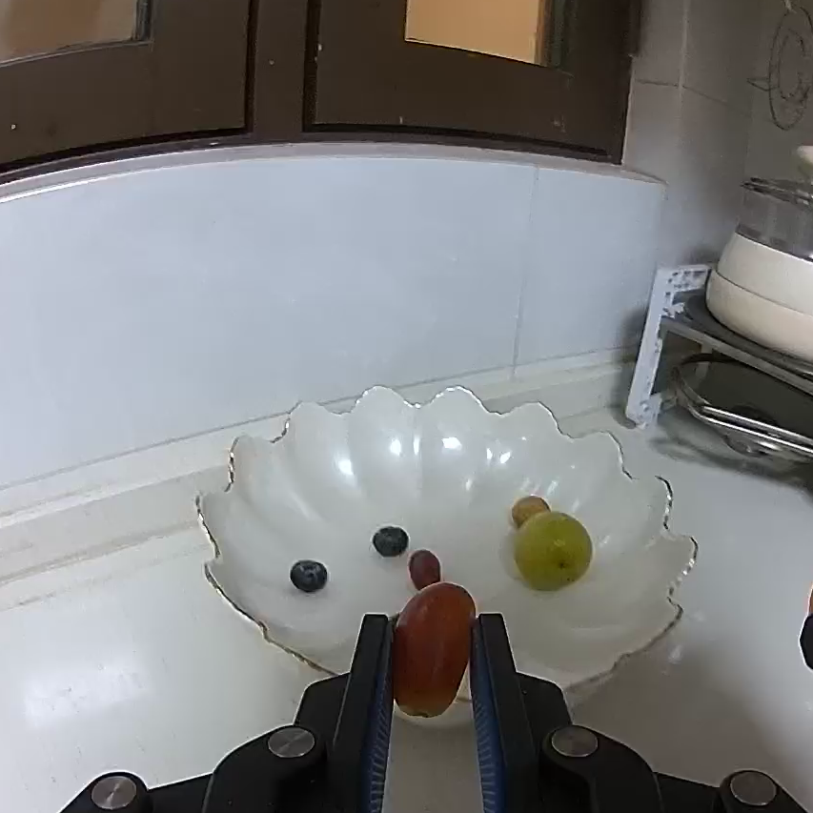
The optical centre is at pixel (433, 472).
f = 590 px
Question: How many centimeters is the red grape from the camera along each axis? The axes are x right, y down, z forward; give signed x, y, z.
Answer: -0.3, 5.2, 35.3

